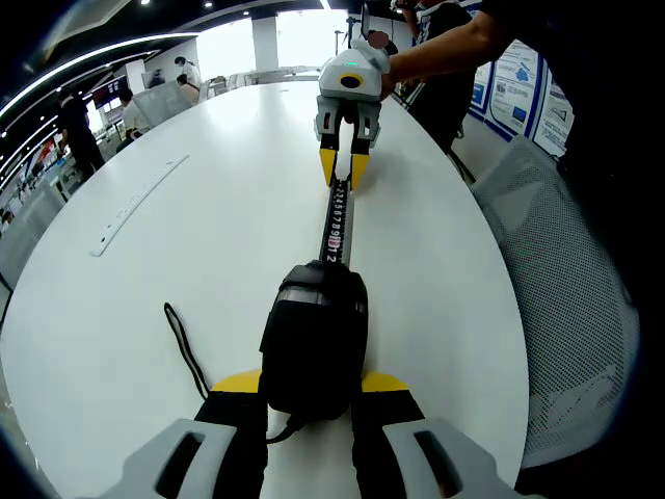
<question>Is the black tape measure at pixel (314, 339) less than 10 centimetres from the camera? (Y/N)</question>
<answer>Y</answer>
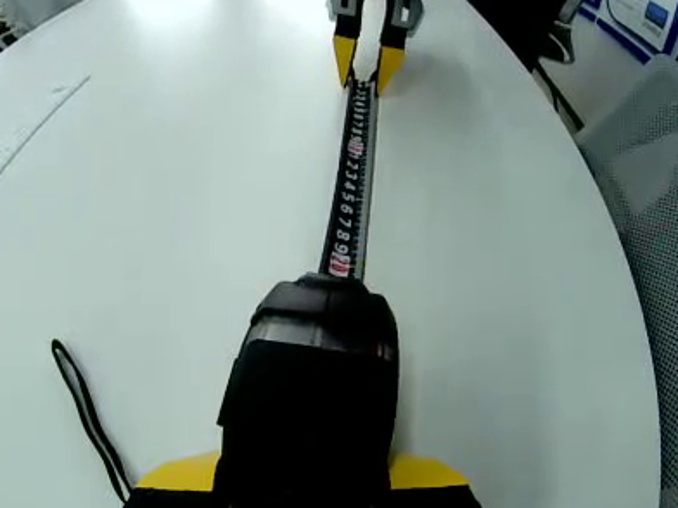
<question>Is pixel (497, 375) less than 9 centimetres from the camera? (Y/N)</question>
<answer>N</answer>
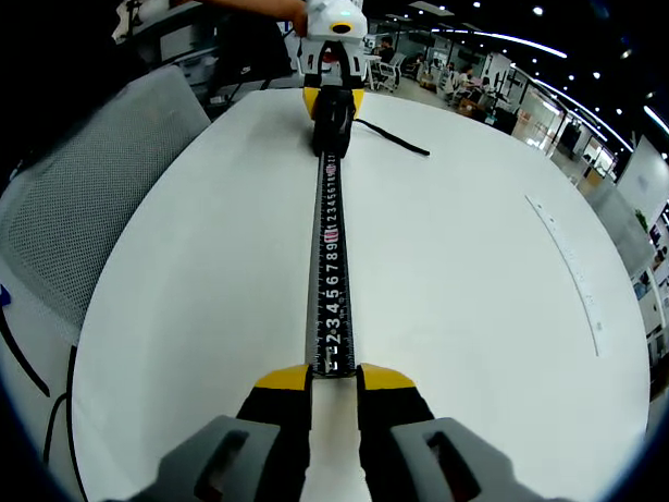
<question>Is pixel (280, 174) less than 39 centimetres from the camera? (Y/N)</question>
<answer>Y</answer>
